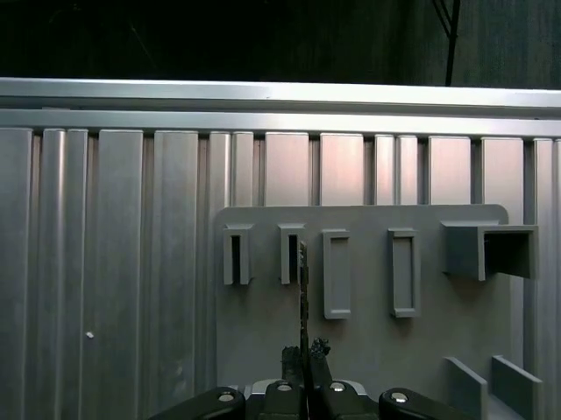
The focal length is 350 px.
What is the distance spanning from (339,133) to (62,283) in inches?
8.75

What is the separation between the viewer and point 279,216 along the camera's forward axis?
0.239 metres

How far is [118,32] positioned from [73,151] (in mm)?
1019

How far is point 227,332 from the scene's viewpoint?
0.238 meters

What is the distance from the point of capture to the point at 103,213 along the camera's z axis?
24.3 cm

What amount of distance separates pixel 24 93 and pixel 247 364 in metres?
0.247

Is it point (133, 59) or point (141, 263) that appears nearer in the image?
point (141, 263)

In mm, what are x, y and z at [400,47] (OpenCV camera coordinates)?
(376, -522, 1075)

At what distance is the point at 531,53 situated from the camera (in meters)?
1.103

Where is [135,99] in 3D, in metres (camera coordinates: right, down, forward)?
(-0.102, -0.082, 0.244)

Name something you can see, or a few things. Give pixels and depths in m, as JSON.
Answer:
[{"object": "slotted holder", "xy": [289, 254], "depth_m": 0.231}]

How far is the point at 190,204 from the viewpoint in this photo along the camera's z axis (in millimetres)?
245

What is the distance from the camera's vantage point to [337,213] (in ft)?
0.787

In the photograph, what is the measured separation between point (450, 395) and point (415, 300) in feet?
0.240

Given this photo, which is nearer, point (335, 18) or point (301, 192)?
point (301, 192)

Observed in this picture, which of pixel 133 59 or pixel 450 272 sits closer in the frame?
pixel 450 272

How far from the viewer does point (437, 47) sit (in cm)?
108.0

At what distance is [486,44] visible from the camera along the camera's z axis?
109.5 cm
